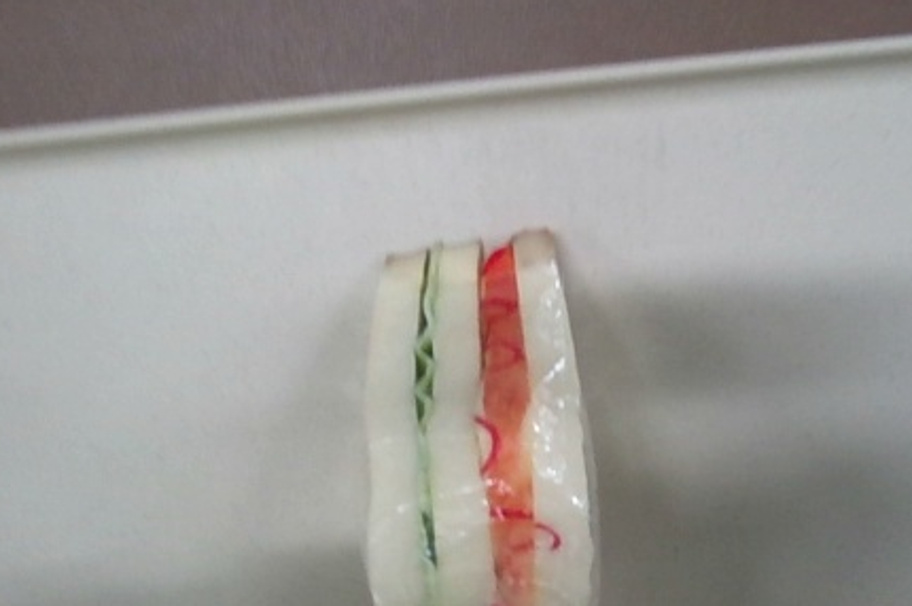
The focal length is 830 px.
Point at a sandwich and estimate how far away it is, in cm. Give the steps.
Location: (484, 556)
Edges: (368, 568), (598, 556)
Apparent size = sqrt((598 - 368)^2 + (568 - 556)^2) = 230 px
Physical size ≈ 4.9 cm
Distance from the camera = focal length * physical size / apparent size = 830 * 4.9 / 230 = 17.7 cm
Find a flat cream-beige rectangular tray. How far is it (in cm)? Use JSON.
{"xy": [893, 301], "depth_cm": 23.0}
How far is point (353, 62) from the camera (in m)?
0.211
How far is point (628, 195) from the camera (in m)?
0.221
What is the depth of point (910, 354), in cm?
23.4
